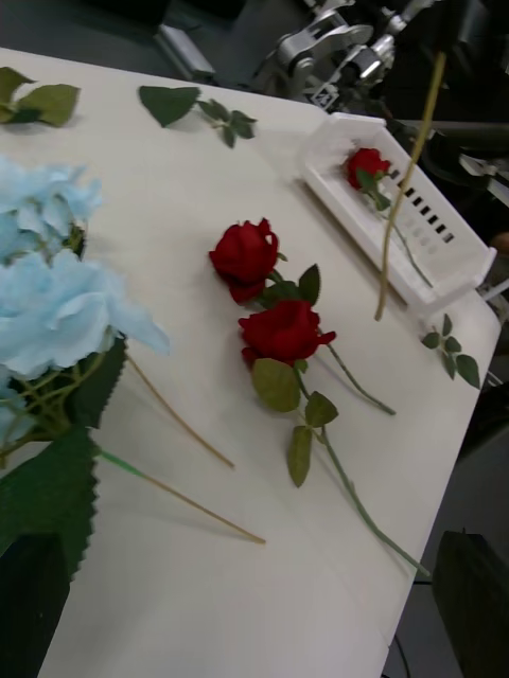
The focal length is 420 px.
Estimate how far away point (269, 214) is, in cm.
62.2
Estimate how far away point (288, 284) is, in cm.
47.4
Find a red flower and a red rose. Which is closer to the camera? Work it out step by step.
Red flower: at (371, 161), depth ≈ 82.2 cm
Red rose: at (244, 260), depth ≈ 44.2 cm
Depths: 44.2 < 82.2
Closer to the camera: red rose
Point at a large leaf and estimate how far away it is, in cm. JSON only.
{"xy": [58, 488], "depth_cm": 16.8}
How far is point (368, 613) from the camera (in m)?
0.36
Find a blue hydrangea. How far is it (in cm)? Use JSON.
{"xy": [68, 309], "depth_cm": 18.7}
